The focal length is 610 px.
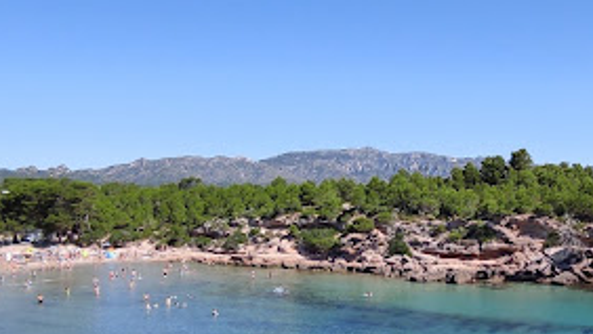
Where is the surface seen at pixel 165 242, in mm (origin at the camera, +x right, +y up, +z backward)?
(-13548, -8346, -67827)

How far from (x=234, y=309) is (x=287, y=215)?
3165 cm

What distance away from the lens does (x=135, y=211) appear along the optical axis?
73.9 meters

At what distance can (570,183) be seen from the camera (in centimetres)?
5520

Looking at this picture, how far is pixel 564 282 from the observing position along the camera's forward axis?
4275 cm

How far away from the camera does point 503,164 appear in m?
70.6

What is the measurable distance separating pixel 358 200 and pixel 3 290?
33.2 metres

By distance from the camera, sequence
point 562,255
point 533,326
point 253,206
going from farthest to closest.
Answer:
point 253,206 > point 562,255 > point 533,326

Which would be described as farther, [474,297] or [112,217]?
[112,217]

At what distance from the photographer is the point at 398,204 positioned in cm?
6012

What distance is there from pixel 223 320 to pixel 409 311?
1036 cm

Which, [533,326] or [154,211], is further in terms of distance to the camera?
[154,211]

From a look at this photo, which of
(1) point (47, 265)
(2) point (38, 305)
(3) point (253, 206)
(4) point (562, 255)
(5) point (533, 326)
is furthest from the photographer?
(3) point (253, 206)

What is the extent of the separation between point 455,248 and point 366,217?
11134 mm

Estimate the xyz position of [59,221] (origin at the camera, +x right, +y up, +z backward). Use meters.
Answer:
(-23.46, -5.93, -66.69)

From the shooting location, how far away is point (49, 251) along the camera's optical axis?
200 feet

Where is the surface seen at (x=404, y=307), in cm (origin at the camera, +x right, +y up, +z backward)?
(656, -849, -3551)

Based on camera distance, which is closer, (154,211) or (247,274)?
(247,274)

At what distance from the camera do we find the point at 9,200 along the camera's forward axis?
70.1 m

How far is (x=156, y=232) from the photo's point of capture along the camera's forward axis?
231 feet

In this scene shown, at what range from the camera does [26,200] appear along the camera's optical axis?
68507 millimetres

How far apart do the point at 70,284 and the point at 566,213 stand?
127ft

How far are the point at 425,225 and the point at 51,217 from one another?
38.3 meters
